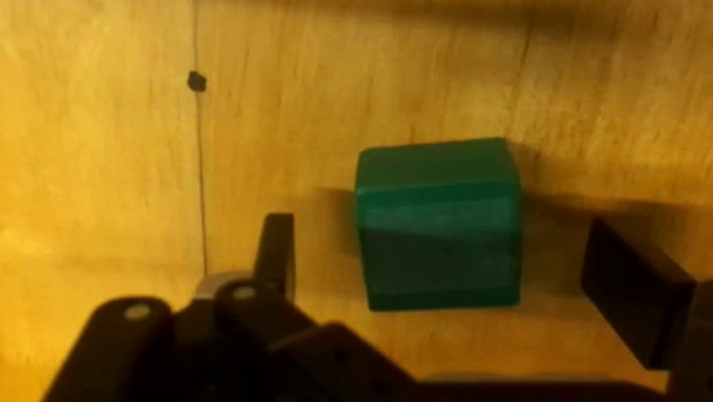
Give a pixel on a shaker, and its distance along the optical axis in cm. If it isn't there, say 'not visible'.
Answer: not visible
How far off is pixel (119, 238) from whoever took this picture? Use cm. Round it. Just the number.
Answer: 19
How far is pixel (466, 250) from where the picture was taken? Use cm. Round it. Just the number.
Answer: 15
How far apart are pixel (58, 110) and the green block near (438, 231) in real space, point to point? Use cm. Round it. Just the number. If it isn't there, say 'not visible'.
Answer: 12
